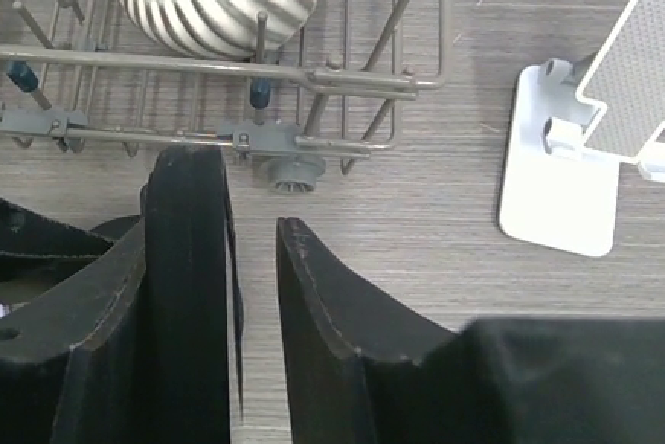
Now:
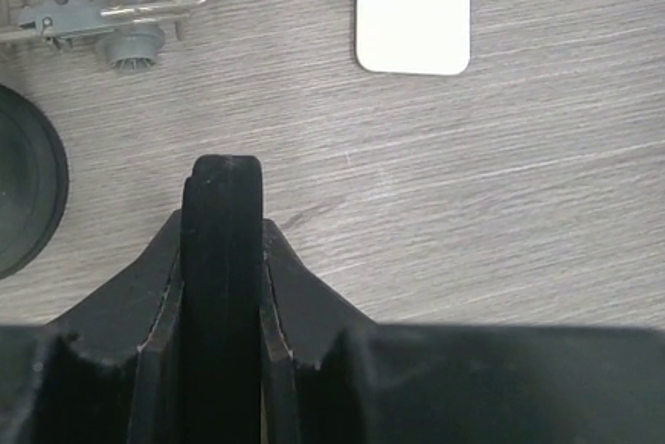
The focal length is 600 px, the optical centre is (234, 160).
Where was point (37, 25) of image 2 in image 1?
[234, 138]
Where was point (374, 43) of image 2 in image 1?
[519, 211]
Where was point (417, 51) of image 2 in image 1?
[559, 226]
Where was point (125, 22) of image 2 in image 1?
[311, 151]
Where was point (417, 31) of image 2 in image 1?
[561, 207]
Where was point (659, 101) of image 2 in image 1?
out of view
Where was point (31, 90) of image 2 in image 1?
hidden
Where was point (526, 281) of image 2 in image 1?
out of view
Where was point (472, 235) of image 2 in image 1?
hidden
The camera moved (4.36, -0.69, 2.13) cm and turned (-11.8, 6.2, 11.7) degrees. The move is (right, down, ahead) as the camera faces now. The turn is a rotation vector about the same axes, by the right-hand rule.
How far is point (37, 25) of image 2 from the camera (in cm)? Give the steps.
Same point in image 1: (234, 138)
Lens distortion: small
Corrected for the turn = (234, 138) rotated by (11.8, -6.2, -11.7) degrees = (151, 19)
Parallax in x = 151 - 37 = 114 px
Pixels from centre = 151 - 234 = -83 px
Depth = (focal length * move right - pixels from centre * move ahead) / parallax = (600 * 4.36 - (-83) * 2.13) / 114 = (2616 - (-176.79)) / 114 = 2792.79 / 114 = 24.5 cm
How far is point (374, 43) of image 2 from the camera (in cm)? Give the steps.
Same point in image 1: (519, 211)
Lens distortion: small
Corrected for the turn = (519, 211) rotated by (11.8, -6.2, -11.7) degrees = (438, 37)
Parallax in x = 438 - 374 = 64 px
Pixels from centre = 438 - 234 = 204 px
Depth = (focal length * move right - pixels from centre * move ahead) / parallax = (600 * 4.36 - 204 * 2.13) / 64 = (2616 - 434.52) / 64 = 2181.48 / 64 = 34.1 cm
